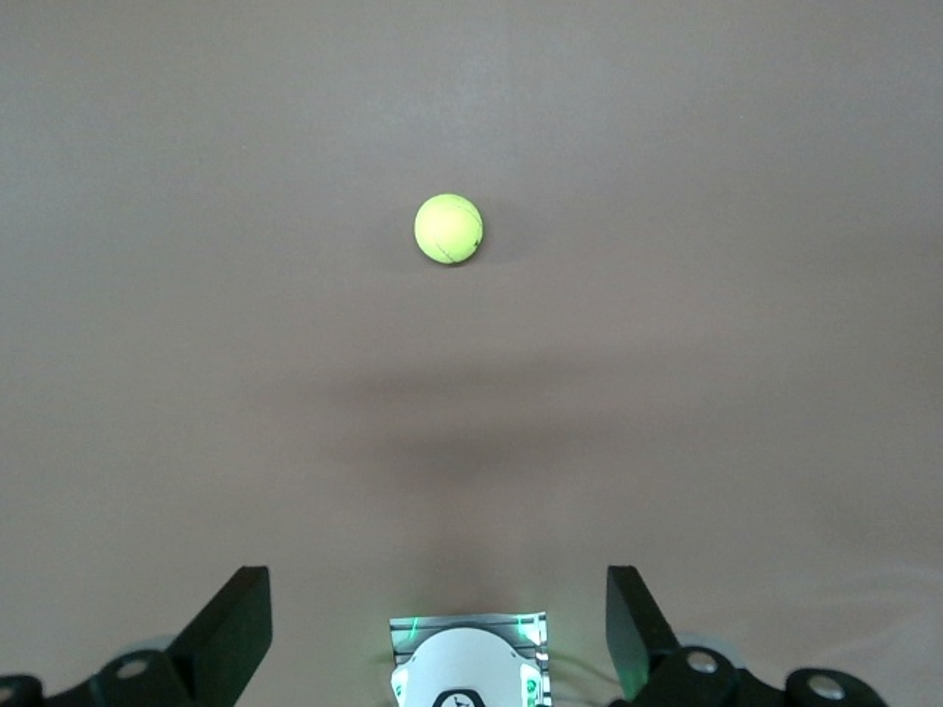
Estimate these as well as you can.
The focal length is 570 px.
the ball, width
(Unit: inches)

2.5

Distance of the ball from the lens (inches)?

21.0

